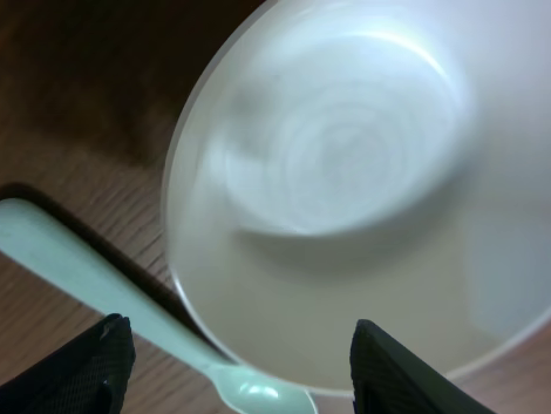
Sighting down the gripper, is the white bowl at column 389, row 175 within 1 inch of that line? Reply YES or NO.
NO

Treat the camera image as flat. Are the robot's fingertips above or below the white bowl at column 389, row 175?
below

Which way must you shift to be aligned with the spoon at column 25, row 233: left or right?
left

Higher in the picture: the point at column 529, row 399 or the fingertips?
the fingertips

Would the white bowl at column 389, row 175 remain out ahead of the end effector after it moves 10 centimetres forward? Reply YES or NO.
NO

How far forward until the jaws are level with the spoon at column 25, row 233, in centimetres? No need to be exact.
roughly 4 centimetres

